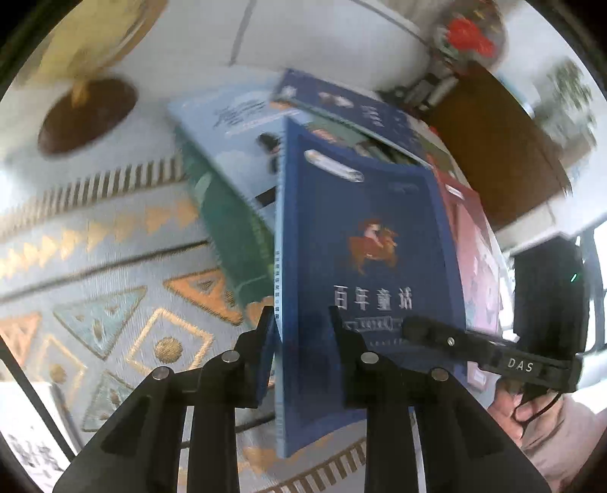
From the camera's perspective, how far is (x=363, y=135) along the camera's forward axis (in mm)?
246

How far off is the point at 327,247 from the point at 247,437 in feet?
0.469

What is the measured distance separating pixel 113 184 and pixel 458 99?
0.698m

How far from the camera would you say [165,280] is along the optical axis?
13.7 cm

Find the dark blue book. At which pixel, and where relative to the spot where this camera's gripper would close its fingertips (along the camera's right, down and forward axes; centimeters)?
[372,265], offset (5.1, -2.6, 3.0)

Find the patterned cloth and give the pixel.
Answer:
[95, 272]

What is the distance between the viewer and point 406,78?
0.370 meters

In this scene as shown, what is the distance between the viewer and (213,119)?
0.179 metres

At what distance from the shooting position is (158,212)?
0.493 ft

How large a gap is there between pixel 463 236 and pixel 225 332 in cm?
30.1

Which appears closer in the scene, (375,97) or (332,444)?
(332,444)

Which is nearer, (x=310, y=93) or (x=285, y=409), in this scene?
(x=285, y=409)

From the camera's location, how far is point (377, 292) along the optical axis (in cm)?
15.5

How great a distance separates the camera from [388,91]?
39.2cm

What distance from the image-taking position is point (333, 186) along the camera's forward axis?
172 mm

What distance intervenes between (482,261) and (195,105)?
0.418 m

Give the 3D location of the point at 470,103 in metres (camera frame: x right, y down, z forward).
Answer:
(0.417, -0.367, 0.368)

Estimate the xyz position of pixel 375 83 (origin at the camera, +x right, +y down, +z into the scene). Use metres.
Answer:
(0.158, -0.358, 0.379)

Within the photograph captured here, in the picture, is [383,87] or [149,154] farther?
[383,87]
